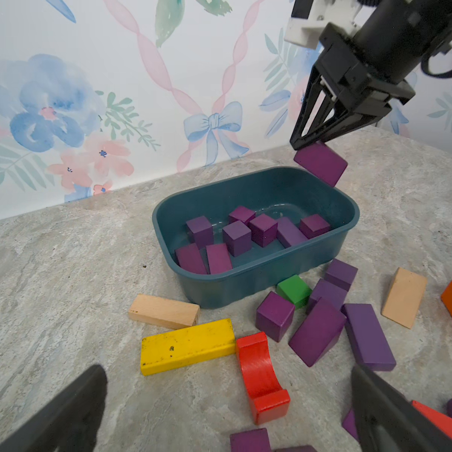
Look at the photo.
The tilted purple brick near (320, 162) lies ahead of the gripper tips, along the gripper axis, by 22 cm.
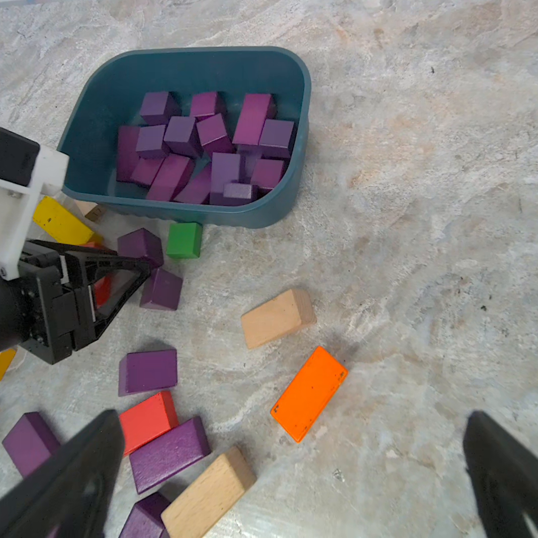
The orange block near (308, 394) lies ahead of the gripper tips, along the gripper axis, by 12 cm.
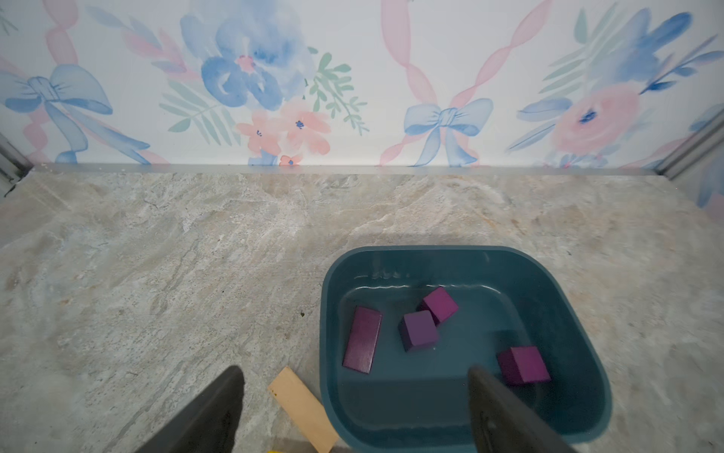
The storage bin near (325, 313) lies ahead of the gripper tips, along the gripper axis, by 11 cm.
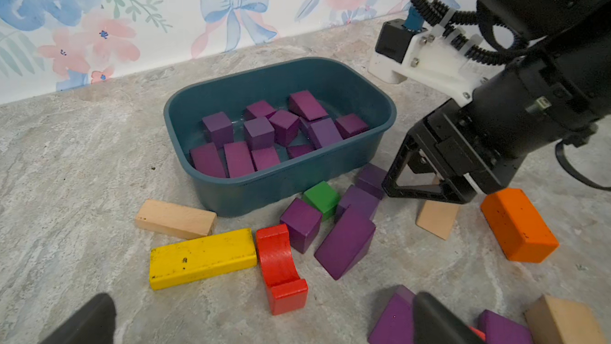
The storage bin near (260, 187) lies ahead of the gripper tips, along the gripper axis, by 17 cm.
